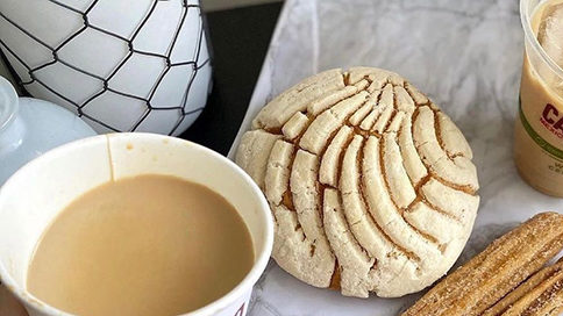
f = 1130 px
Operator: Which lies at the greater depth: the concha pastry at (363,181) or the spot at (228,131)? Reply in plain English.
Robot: Of the two, the concha pastry at (363,181) and the spot at (228,131), the farther is the spot at (228,131).
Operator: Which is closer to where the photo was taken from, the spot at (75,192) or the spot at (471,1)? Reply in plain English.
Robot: Of the spot at (75,192) and the spot at (471,1), the lower depth value goes to the spot at (75,192).
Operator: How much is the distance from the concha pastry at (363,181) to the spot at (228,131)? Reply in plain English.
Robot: The concha pastry at (363,181) and the spot at (228,131) are 4.3 inches apart.
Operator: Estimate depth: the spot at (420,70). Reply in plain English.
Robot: The spot at (420,70) appears at a camera distance of 23.8 inches.
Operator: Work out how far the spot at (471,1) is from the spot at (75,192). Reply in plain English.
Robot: The distance separating the spot at (471,1) and the spot at (75,192) is roughly 11.8 inches.
